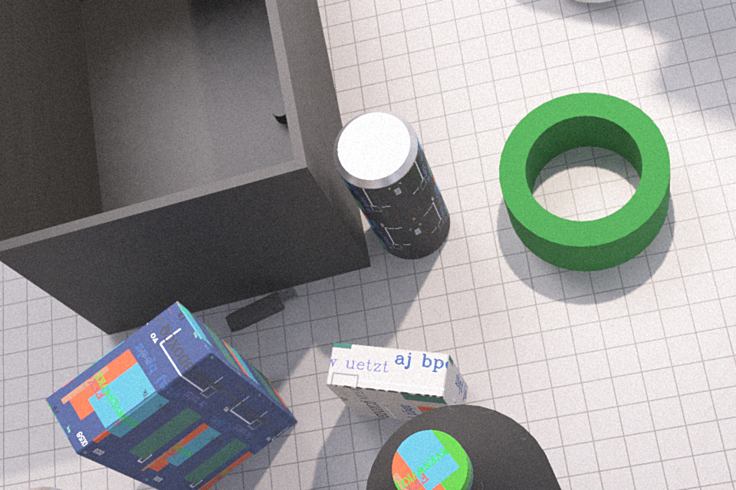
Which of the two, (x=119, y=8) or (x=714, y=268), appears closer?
(x=714, y=268)

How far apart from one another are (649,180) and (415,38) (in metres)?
0.23

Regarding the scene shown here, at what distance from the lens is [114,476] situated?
82.6 cm

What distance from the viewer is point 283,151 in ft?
2.91

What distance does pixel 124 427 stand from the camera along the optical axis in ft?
2.16

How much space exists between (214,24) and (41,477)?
0.37 metres

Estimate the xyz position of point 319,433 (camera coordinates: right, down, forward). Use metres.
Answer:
(-0.033, 0.128, 0.805)

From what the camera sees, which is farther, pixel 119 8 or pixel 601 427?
pixel 119 8

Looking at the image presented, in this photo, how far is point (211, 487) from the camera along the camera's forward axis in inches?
31.81

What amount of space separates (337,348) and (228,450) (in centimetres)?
10.8

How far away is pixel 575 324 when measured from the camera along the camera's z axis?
79.2cm

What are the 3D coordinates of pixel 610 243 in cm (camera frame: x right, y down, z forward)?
(15.5, -0.1, 75.9)

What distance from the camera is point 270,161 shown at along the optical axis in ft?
2.90

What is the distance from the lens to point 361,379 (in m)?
0.72

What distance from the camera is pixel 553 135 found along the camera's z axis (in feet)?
2.66

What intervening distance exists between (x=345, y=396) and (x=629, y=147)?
0.26 m

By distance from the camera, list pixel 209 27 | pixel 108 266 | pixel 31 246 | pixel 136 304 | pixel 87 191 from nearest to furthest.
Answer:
pixel 31 246 → pixel 108 266 → pixel 136 304 → pixel 87 191 → pixel 209 27
